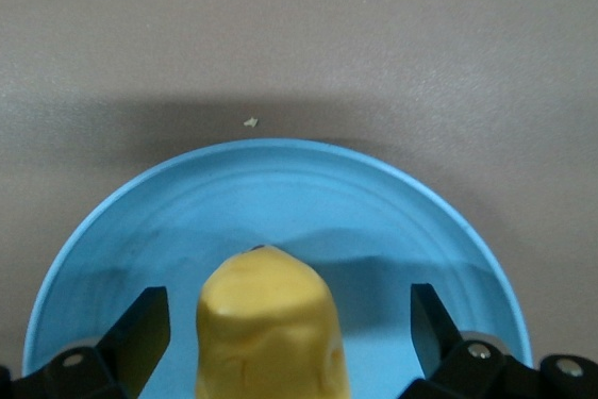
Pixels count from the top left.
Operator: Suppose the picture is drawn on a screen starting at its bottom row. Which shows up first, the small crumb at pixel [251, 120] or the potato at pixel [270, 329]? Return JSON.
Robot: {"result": "the potato"}
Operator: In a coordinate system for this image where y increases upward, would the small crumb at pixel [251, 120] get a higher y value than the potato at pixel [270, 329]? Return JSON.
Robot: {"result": "yes"}
